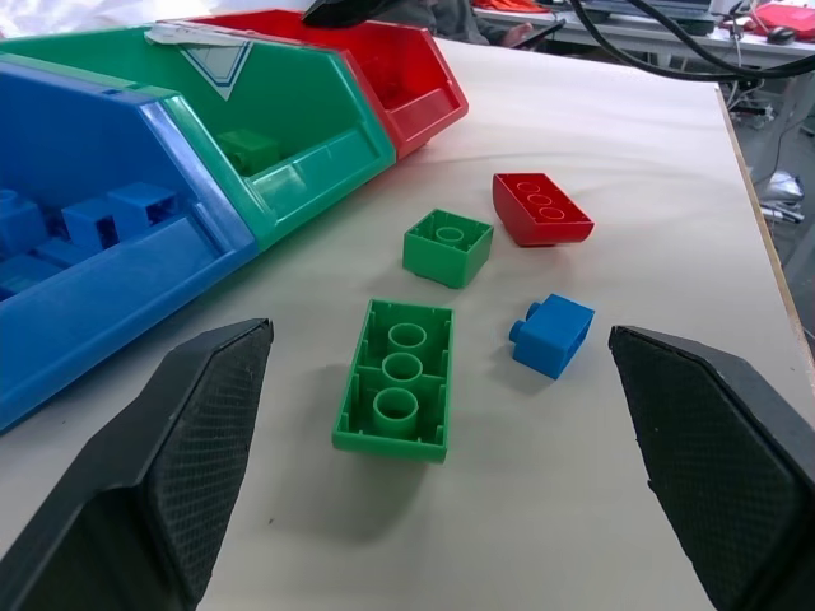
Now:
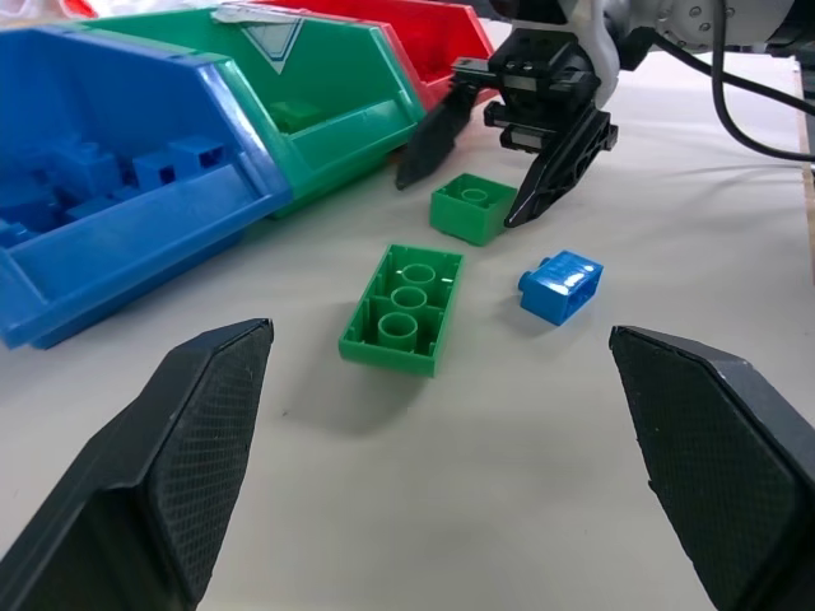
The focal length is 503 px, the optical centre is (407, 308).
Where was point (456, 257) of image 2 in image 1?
[446, 312]
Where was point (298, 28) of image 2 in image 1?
[247, 52]
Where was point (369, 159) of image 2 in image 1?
[336, 199]
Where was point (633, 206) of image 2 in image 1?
[607, 239]
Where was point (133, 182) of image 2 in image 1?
[61, 233]
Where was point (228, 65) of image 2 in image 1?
[176, 101]
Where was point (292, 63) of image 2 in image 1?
[240, 88]
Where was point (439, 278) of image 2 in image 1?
[432, 339]
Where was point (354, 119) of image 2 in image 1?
[318, 155]
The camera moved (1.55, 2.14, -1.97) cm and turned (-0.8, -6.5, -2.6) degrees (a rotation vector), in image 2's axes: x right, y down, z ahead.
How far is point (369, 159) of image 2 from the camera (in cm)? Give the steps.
In image 1: (336, 199)
Lens distortion: small
Without the rotation = (336, 199) rotated by (0.8, 6.5, 2.6) degrees = (399, 191)
Shift in y = 191 − 159 = 32 px
Pixels from centre = 191 − 308 = -117 px
Depth = (focal length × move down − pixels from centre × move ahead) ÷ shift = (503 × 2.14 − (-117) × (-1.97)) ÷ 32 = (1076.42 − 230.49) ÷ 32 = 845.93 ÷ 32 = 26.4 cm
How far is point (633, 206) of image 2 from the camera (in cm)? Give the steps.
In image 1: (607, 239)
Lens distortion: small
Without the rotation = (607, 239) rotated by (0.8, 6.5, 2.6) degrees = (680, 239)
Shift in x = 680 − 633 = 47 px
Pixels from centre = 680 − 407 = 273 px
Depth = (focal length × move right − pixels from centre × move ahead) ÷ shift = (503 × 1.55 − 273 × (-1.97)) ÷ 47 = (779.65 − (-537.81)) ÷ 47 = 1317.46 ÷ 47 = 28.0 cm
